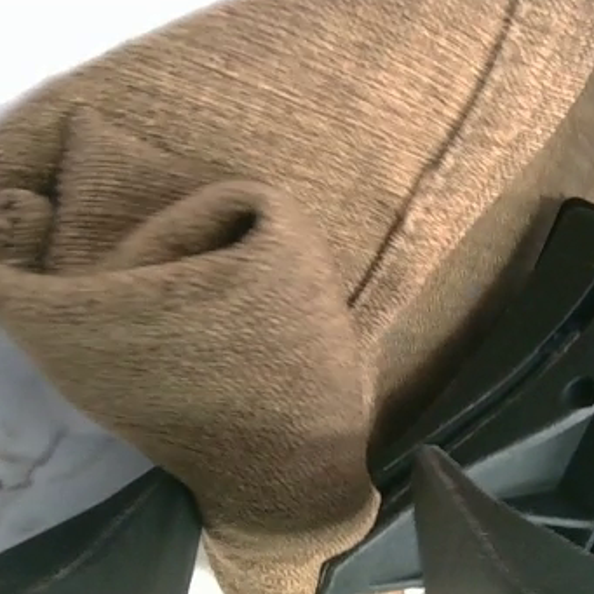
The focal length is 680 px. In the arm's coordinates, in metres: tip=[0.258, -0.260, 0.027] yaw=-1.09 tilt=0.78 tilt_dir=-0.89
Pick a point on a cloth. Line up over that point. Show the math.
Cloth: at (244, 229)
Going straight down, the gripper lands at: (302, 461)
Gap right in the image: about -0.011 m
Gap up in the image: about 0.063 m
Image right, in the arm's axes = (cos(yaw), sin(yaw)) = (cos(-1.09), sin(-1.09)) = (0.462, -0.887)
Image up, in the arm's axes = (-sin(yaw), cos(yaw)) = (0.887, 0.462)
Move = gap right * image right + gap up * image up = -0.011 * (0.462, -0.887) + 0.063 * (0.887, 0.462) = (0.051, 0.039) m
Target = tip + move = (0.258, -0.260) + (0.051, 0.039) = (0.309, -0.221) m
Distance to move = sqrt(0.051^2 + 0.039^2) = 0.064 m
Already lined up (within 0.02 m)? 0.064 >= 0.02, so no
